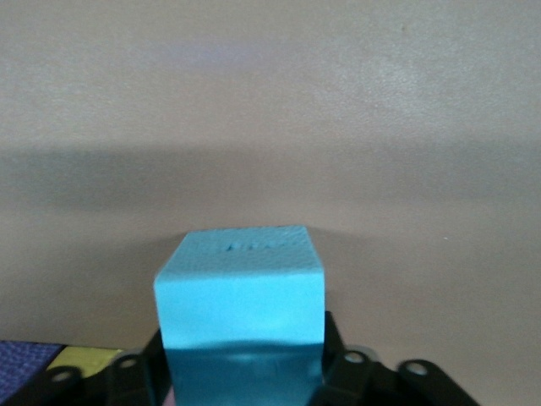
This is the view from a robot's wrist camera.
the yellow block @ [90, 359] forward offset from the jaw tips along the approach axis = 0.3 inches
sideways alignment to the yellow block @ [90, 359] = 3.4 inches left
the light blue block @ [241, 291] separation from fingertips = 2.2 inches
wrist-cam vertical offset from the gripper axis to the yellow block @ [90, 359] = 1.0 inches down
